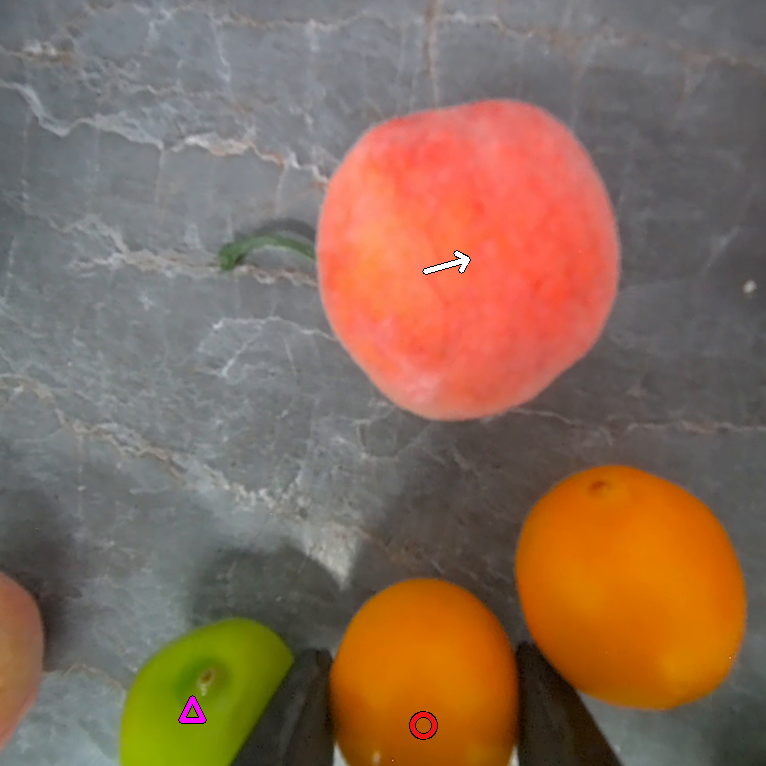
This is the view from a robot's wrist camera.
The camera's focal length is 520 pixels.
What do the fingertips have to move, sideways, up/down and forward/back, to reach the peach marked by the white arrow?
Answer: Seen from the gripper's frame, the fingertips reach the peach marked by the white arrow by moving 0.6 cm to the right, 7.2 cm up and 0.5 cm back.
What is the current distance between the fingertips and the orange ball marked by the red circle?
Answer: Right now, the orange ball marked by the red circle is 1.8 cm from the gripper tips.
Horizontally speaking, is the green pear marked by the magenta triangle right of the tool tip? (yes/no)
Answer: no
